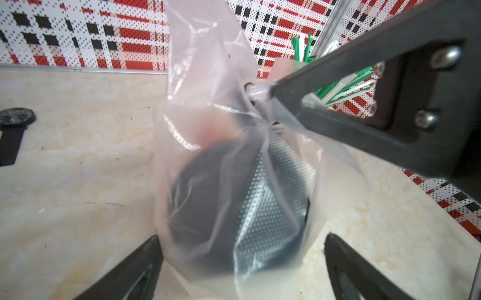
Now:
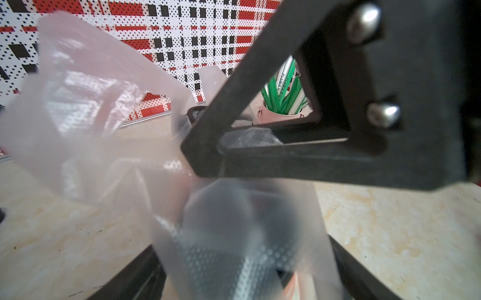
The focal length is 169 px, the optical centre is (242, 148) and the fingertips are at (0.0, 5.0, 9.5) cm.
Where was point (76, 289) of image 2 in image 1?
[92, 199]
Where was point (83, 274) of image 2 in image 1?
[99, 189]
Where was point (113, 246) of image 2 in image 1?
[128, 175]
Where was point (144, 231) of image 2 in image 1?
[157, 171]
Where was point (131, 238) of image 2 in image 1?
[144, 173]
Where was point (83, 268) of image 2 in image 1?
[99, 184]
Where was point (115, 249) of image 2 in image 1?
[129, 178]
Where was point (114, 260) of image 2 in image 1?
[126, 186]
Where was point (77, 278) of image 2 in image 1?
[94, 190]
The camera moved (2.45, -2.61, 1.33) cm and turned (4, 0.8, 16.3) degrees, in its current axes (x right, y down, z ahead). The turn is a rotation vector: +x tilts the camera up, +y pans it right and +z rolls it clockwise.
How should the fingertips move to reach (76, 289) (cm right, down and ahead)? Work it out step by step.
Match in image 1: (92, 199)
Lens distortion: small, but non-square pixels can throw off triangulation
Estimated depth: about 20.9 cm
Right of the camera: about -20.7 cm
Down from the camera: about 16.4 cm
From the fingertips = (right, down, depth) - fingertips = (-20.7, 16.4, 20.9) - (0.0, 5.0, 9.5) = (-20.7, 11.4, 11.4) cm
Between the fingers? no
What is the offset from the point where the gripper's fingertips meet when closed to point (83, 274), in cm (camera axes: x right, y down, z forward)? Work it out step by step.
Match in image 1: (99, 189)
Lens distortion: small, but non-square pixels can throw off triangulation
Estimated depth: about 21.9 cm
Right of the camera: about -20.8 cm
Down from the camera: about 15.4 cm
From the fingertips = (right, down, depth) - fingertips = (-20.8, 15.4, 21.9) - (0.0, 5.0, 9.5) = (-20.8, 10.4, 12.4) cm
Between the fingers? no
